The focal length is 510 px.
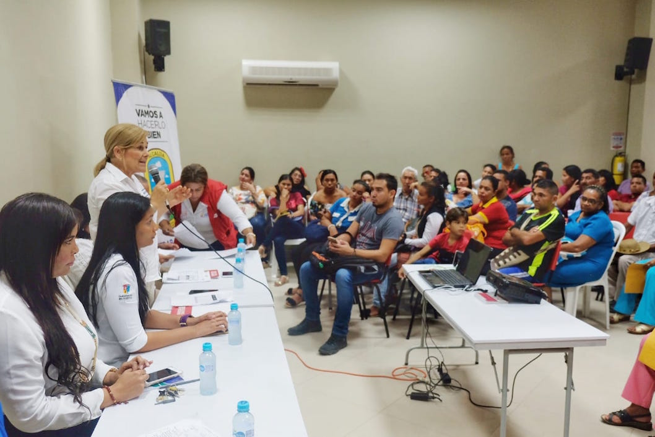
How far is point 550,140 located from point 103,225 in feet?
23.6

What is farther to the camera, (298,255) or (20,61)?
(298,255)

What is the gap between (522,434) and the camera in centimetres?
264

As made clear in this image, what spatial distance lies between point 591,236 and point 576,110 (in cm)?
437

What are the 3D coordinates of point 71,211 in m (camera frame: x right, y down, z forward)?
(-0.75, -0.02, 1.48)

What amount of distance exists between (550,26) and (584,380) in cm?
595

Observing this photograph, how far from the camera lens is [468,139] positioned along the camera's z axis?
24.9 feet

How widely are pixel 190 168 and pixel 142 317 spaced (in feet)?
5.40

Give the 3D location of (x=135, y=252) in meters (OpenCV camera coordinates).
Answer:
(-0.77, 0.14, 2.03)

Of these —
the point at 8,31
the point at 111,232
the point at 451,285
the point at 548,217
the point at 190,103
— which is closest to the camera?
the point at 111,232

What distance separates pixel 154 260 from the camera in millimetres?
2895

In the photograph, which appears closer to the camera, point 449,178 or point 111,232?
point 111,232

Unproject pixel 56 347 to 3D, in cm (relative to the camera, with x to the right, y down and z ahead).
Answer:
(-76, 36, 142)

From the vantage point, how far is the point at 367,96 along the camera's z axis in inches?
291

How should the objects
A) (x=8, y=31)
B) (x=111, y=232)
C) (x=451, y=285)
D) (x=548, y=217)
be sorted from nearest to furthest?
1. (x=111, y=232)
2. (x=8, y=31)
3. (x=451, y=285)
4. (x=548, y=217)

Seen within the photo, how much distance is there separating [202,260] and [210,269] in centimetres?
30

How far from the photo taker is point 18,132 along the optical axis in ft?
8.31

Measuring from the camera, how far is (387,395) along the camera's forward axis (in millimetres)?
3107

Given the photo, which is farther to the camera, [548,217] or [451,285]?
[548,217]

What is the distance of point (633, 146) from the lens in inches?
301

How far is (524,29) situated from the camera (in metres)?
7.47

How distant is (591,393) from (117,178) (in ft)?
10.1

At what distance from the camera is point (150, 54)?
247 inches
